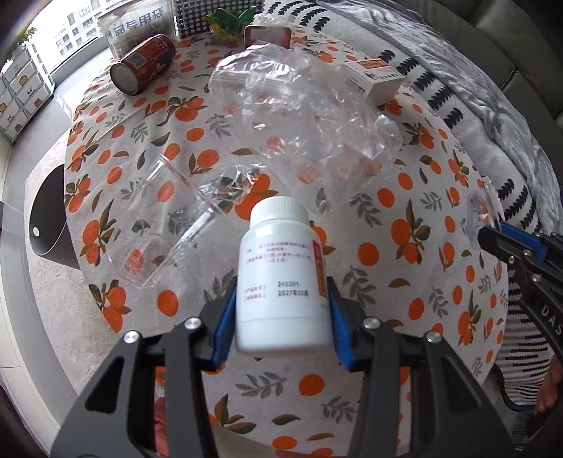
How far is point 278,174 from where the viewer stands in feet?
0.610

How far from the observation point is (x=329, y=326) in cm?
8.3

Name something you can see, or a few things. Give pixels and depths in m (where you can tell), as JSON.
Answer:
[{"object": "crumpled clear plastic bag", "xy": [310, 116]}, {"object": "orange-print tablecloth", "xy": [405, 218], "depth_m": 0.187}, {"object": "red can", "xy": [142, 63]}, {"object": "white pill bottle", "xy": [278, 268], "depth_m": 0.091}]

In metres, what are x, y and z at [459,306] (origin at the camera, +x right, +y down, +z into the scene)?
(0.190, 0.083, 0.165)

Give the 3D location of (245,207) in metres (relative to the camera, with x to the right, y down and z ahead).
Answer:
(-0.031, -0.017, 0.174)

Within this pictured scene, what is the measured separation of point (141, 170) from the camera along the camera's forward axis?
0.570ft

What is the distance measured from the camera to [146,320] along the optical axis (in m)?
0.136

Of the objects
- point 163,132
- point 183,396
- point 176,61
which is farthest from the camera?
point 176,61

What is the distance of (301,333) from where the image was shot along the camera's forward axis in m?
0.075

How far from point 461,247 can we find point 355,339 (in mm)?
213

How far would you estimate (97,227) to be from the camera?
6.02 inches

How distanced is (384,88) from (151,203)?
0.923 feet

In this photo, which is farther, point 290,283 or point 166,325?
point 166,325

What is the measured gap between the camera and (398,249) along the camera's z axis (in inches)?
6.94

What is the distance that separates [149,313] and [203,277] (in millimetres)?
57

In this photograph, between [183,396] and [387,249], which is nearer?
[183,396]

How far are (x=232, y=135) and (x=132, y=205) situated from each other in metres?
0.118

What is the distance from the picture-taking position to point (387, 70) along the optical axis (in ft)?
0.652
